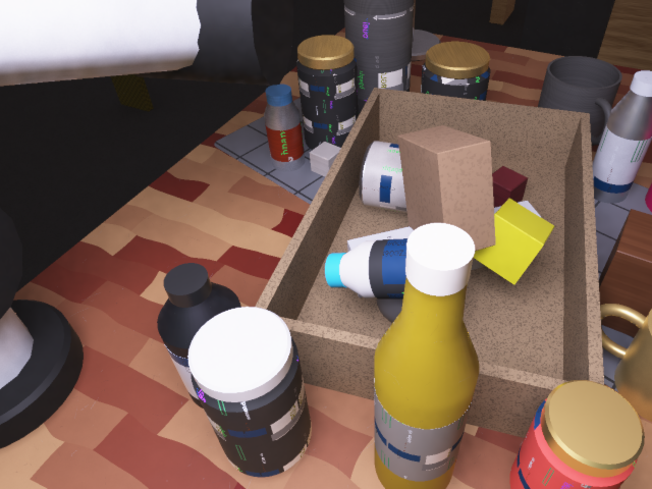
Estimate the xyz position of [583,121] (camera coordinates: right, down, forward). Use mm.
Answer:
(294, -140, 571)

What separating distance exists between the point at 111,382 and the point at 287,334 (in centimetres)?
21.6

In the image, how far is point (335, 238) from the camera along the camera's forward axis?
0.56m

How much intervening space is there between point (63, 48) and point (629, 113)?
0.51 m

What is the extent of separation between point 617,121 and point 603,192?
0.09 meters

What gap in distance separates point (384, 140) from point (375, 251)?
12.62 inches

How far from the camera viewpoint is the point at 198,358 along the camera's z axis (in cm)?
32.2

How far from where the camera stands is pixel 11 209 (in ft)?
5.96

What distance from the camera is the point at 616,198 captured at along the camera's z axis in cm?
57.5

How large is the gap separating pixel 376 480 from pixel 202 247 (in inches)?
12.23

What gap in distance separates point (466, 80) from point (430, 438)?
1.550ft

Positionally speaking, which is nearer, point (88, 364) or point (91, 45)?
point (91, 45)

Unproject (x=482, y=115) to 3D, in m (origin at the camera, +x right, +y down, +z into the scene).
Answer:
(0.191, -0.158, 0.620)

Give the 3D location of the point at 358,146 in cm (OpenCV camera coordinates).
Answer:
(3.7, -11.3, 59.1)

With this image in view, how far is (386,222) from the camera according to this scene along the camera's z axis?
0.58 m

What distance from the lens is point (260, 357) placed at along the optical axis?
0.32 m

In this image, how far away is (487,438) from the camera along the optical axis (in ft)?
1.30

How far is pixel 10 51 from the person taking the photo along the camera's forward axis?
0.29 m

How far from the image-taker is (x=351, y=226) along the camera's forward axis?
577 millimetres
